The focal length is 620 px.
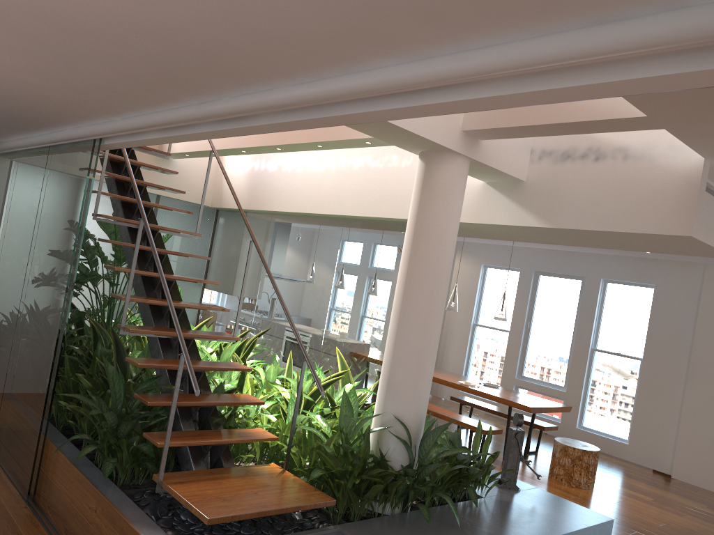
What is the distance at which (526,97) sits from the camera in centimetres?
167

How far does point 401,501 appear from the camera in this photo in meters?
3.66

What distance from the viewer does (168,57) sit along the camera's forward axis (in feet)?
7.00

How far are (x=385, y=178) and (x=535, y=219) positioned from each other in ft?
5.01

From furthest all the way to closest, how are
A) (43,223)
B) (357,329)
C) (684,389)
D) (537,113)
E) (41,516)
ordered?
(684,389), (357,329), (43,223), (41,516), (537,113)

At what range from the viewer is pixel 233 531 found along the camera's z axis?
3078 millimetres

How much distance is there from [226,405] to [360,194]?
245cm

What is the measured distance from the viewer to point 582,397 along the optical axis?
8676mm

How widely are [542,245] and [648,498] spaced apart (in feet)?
9.87

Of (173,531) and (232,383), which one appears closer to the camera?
(173,531)

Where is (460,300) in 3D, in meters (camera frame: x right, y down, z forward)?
(1.74, 0.56, 10.42)

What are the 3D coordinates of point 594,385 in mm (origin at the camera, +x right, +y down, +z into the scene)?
(3311, 1648, 8623)

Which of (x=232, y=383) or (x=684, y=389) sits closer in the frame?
(x=232, y=383)

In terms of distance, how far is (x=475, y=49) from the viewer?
1.57 m

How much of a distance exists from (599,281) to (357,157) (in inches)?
188

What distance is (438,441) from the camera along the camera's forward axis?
444cm

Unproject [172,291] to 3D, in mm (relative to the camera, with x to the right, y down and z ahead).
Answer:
(-1291, 168, 4328)

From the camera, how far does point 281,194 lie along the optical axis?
6.37 metres

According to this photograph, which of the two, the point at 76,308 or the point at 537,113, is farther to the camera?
the point at 76,308

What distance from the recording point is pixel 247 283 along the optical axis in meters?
6.86

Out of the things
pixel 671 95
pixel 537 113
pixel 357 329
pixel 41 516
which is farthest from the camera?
pixel 357 329

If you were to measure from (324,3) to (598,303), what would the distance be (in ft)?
26.6

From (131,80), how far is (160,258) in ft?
6.97
